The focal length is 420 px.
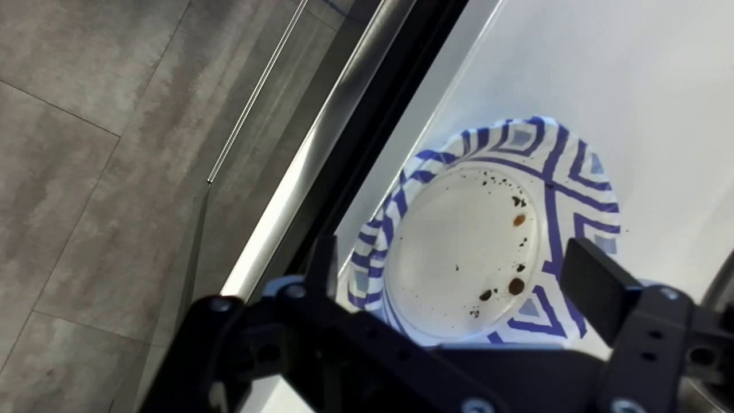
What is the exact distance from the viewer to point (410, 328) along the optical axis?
234 millimetres

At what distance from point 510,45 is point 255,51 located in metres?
0.85

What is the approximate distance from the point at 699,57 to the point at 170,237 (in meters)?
1.03

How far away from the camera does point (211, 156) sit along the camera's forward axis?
0.99m

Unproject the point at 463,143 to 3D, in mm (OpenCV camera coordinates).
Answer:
(39, -27, 173)

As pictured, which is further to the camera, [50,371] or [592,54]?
[50,371]

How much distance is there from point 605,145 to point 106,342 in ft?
3.87

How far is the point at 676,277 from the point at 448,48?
0.26m

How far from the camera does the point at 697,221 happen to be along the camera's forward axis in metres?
0.31

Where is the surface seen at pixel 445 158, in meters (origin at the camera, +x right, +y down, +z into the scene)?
(0.031, -0.021, 0.173)

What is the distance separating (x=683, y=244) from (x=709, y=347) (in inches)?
9.83

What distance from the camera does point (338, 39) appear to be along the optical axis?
0.948 ft

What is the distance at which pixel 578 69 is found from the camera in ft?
0.78

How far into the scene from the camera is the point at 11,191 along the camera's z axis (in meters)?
0.89

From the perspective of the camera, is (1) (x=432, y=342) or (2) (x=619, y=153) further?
(2) (x=619, y=153)

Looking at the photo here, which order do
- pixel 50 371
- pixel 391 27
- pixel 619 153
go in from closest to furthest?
pixel 391 27 → pixel 619 153 → pixel 50 371

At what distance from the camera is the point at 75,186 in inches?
36.46

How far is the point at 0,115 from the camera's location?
33.26 inches

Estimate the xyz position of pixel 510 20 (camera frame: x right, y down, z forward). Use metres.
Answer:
(0.073, -0.096, 0.216)

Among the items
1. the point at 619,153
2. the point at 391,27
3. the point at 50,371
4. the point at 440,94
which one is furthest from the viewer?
the point at 50,371

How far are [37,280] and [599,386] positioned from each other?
3.921 feet

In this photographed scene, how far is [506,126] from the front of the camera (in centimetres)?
17.8

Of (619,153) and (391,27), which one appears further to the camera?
(619,153)
